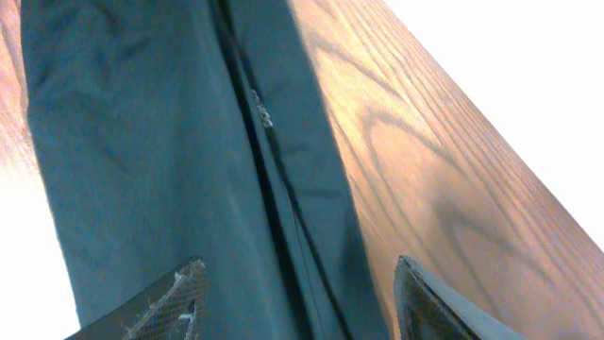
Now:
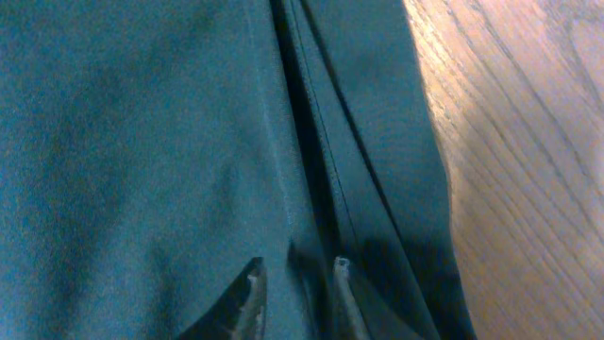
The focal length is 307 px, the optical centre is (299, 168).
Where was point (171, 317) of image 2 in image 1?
out of view
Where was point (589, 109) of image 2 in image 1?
[468, 269]
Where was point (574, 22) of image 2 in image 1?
[454, 220]
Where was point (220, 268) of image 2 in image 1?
out of view
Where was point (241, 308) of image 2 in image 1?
on the gripper
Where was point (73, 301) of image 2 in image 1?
out of view
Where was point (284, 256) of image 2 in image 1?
out of view
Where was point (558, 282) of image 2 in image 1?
out of view
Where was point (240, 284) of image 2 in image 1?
on the gripper
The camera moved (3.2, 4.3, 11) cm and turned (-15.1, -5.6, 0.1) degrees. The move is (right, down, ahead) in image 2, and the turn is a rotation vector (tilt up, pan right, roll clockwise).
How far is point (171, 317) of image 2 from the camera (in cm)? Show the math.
Match in image 1: out of view, so can't triangulate
Estimated depth ≈ 11.6 cm
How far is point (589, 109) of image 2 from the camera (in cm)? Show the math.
Match in image 1: (468, 269)
Lens distortion: small
Without the rotation = (468, 269) rotated by (15.1, 5.6, -0.1) degrees = (500, 188)
Shift in x = 500 - 589 = -89 px
Pixels from centre = 500 - 299 = 201 px
Depth = (focal length × move right - pixels from centre × move ahead) / shift = (307 × 3.2 - 201 × 11) / (-89) = (982.4 - 2211) / (-89) = -1228.6 / (-89) = 13.8 cm
